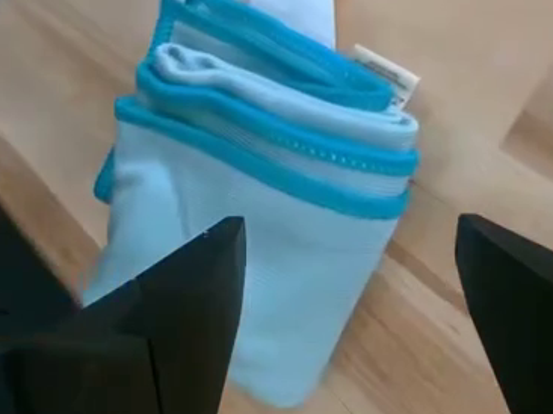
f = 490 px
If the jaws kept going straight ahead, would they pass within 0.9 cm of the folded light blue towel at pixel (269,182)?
no
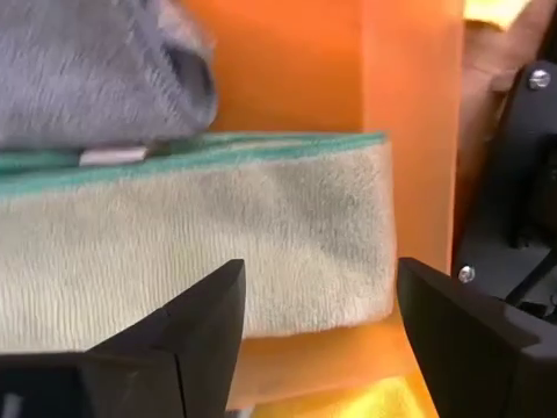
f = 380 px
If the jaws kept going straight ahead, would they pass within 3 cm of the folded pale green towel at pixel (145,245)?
no
